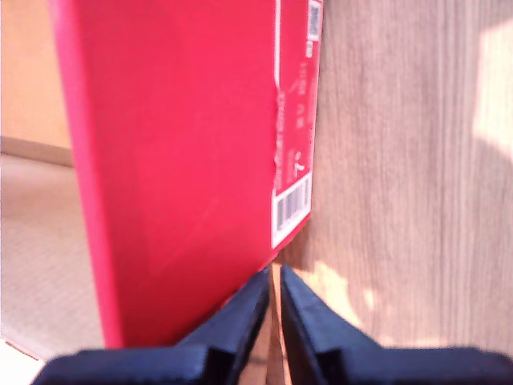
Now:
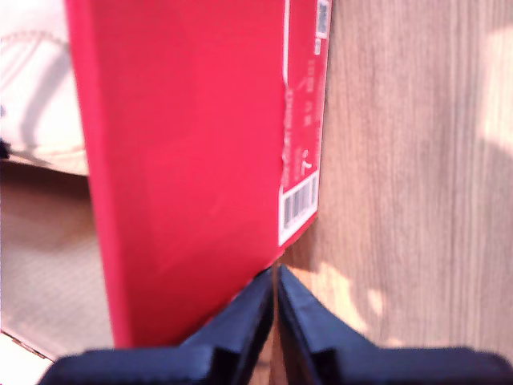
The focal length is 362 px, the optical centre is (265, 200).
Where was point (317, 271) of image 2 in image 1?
[308, 269]
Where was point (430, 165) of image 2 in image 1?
[418, 162]
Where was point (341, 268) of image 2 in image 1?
[333, 265]
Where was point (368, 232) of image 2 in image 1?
[358, 229]
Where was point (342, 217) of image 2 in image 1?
[333, 215]
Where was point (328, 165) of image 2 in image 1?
[318, 163]
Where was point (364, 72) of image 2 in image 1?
[353, 70]
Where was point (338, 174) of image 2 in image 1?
[329, 172]
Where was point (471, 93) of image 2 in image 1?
[459, 90]
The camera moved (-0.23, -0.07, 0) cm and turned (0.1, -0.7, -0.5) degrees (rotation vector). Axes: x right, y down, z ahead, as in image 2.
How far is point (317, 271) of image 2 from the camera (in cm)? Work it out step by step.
In image 1: (308, 269)
Lens distortion: small
Without the rotation = (308, 269) rotated by (-0.1, 0.7, 0.5) degrees = (312, 270)
Shift in x = 312 − 317 = -5 px, too small to triangulate
Estimated depth ≈ 18.6 cm
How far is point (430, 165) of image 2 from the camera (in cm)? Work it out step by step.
In image 1: (418, 162)
Lens distortion: small
Without the rotation = (418, 162) rotated by (-0.1, 0.7, 0.5) degrees = (424, 164)
Shift in x = 424 − 430 = -6 px, too small to triangulate
Estimated depth ≈ 14.7 cm
